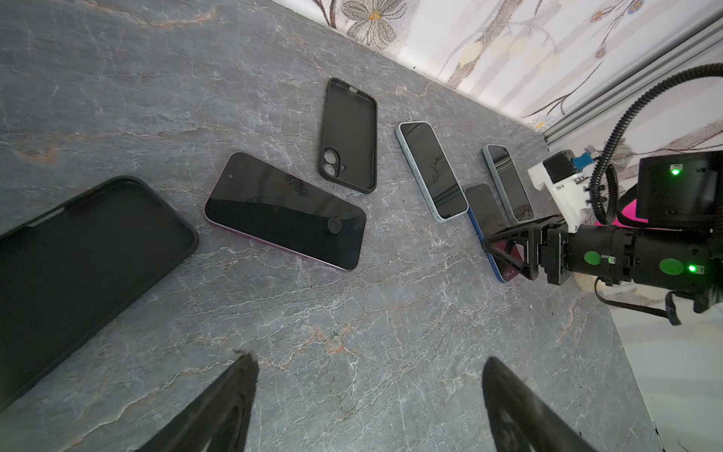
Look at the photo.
In the picture, if the dark phone at [262, 203] slid a little to the left, would the sideways gap between the dark phone at [262, 203] and the pale-edged phone at [425, 156] widen?
yes
Does nudging the pale-edged phone at [425, 156] on its right side, as the camera sees it, move it farther or closer, relative to the dark phone at [262, 203]?
closer
If a portrait-mode effect kept the foreground crisp and blurred the background, which of the dark phone at [262, 203] or the pale-edged phone at [425, 156] would end up sharper?
the dark phone
